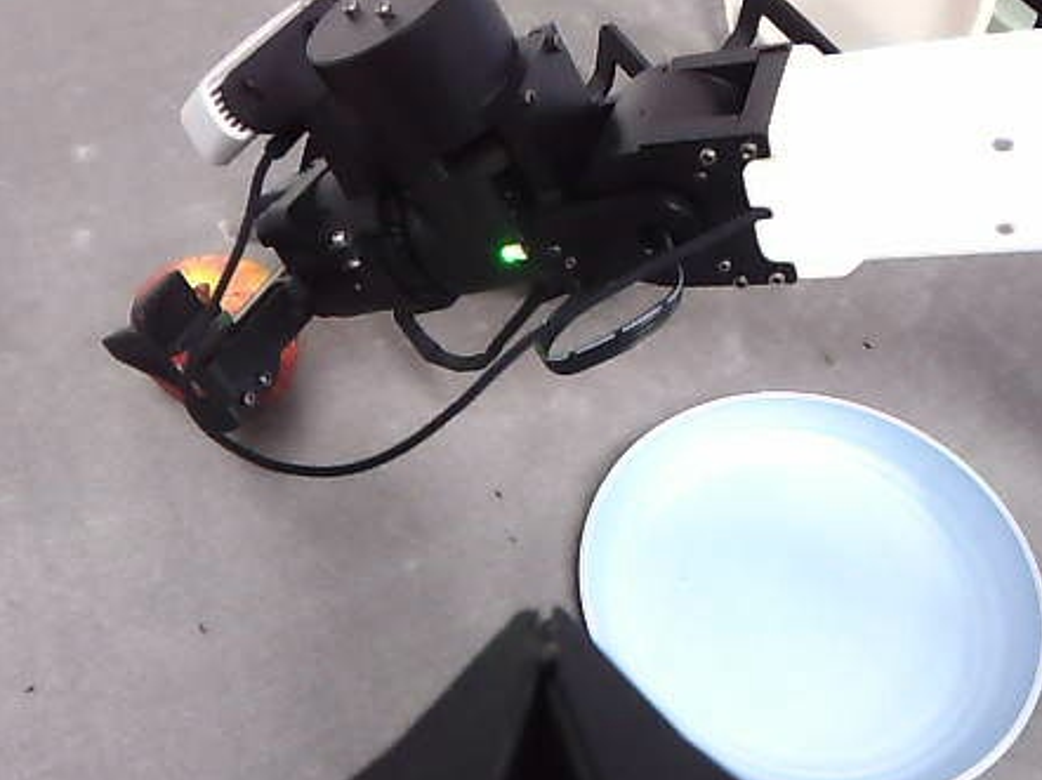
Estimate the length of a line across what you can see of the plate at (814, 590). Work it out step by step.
Physical size ≈ 19.7 cm
Edge pixels: (653, 429), (988, 764)
Size in the image = √((988 − 653)² + (764 − 429)²) = 474 px
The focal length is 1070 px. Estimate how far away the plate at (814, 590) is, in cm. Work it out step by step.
Depth = focal length × physical size / size in the image = 1070 × 19.7 / 474 = 44.5 cm
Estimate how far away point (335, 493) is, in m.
0.510
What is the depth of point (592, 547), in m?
0.468
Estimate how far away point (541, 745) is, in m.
0.110
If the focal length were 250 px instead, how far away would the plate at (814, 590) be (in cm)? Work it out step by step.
Depth = focal length × physical size / size in the image = 250 × 19.7 / 474 = 10.4 cm
